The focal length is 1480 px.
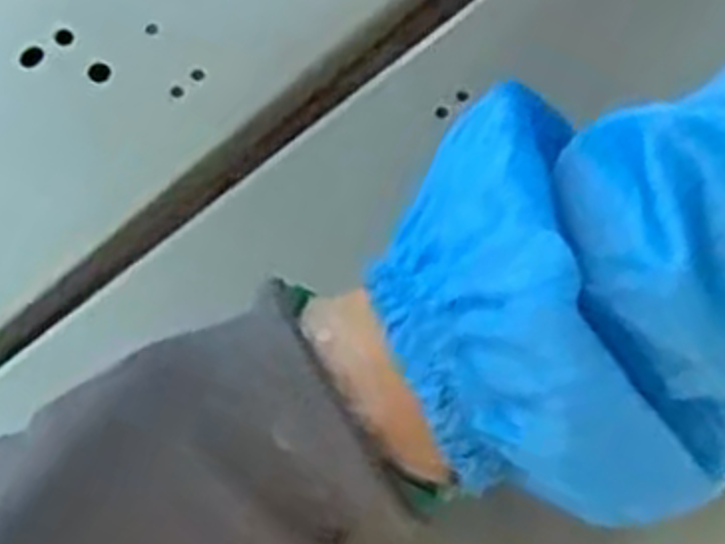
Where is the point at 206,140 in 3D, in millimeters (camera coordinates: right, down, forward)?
(-45, -38, 434)

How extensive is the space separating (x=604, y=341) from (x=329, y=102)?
0.169m

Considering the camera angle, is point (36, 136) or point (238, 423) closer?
point (238, 423)

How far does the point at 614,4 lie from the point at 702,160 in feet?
0.494

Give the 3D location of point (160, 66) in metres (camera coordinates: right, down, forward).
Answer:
(-0.060, -0.061, 0.442)

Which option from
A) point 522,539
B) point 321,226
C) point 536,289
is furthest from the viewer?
point 321,226

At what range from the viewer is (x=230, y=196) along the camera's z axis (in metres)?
0.427

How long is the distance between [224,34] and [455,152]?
136mm

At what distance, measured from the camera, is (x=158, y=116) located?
43.6cm

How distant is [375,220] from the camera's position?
43.1cm

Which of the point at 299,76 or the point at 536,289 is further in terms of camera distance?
the point at 299,76

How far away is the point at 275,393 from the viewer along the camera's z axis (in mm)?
317

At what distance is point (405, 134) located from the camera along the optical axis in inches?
17.14

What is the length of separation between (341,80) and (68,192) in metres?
0.087

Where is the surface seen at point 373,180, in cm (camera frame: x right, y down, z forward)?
(0.3, -2.7, 43.3)

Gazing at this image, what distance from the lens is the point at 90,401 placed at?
337mm

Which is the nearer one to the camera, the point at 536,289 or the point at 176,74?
the point at 536,289

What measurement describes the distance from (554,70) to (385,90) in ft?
0.163

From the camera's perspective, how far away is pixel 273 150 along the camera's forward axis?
434 millimetres

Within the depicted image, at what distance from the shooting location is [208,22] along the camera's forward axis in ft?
1.467

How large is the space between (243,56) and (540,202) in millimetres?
167

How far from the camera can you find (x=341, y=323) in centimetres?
32.8

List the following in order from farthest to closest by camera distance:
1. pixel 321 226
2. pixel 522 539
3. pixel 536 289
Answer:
pixel 321 226 > pixel 522 539 > pixel 536 289
